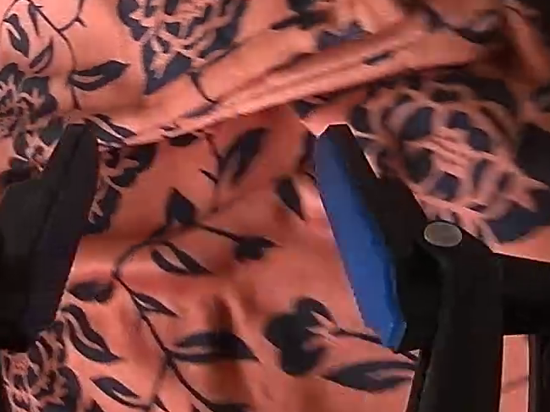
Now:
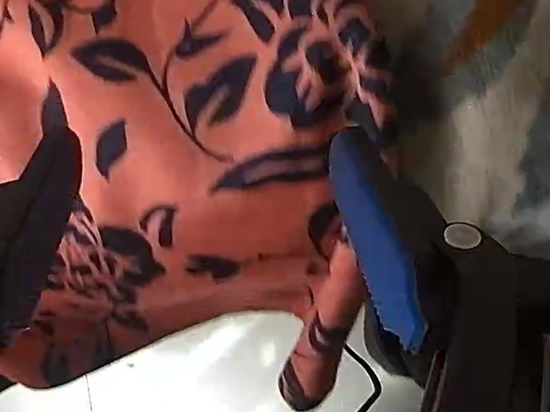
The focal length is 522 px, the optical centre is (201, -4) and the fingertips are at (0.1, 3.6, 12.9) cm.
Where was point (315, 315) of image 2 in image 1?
out of view
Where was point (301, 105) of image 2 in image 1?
out of view
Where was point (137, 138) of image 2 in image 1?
out of view
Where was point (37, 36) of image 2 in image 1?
out of view
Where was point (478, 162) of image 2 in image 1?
out of view
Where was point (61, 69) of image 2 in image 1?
out of view
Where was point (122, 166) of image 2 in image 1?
out of view
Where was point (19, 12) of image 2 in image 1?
[176, 405]
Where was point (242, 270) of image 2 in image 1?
out of view
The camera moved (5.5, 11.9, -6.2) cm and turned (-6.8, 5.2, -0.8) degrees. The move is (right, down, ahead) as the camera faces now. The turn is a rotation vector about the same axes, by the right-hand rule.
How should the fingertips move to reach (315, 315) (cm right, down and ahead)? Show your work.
In image 1: out of view, so can't triangulate
Depth by eye ≈ 14.3 cm
Right of the camera ≈ 3.7 cm
Down from the camera ≈ 10.3 cm
Offset = (right, down, depth) − fingertips = (3.7, 10.3, 14.3) − (0.1, 3.6, 12.9) = (3.6, 6.7, 1.4) cm
Between the fingers? no
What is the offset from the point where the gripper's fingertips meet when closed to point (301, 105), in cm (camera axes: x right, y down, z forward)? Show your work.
In image 1: out of view, so can't triangulate
Depth by eye ≈ 15.7 cm
Right of the camera ≈ 3.1 cm
Down from the camera ≈ 3.4 cm
Offset = (right, down, depth) − fingertips = (3.1, 3.4, 15.7) − (0.1, 3.6, 12.9) = (3.0, -0.2, 2.8) cm
Between the fingers? no
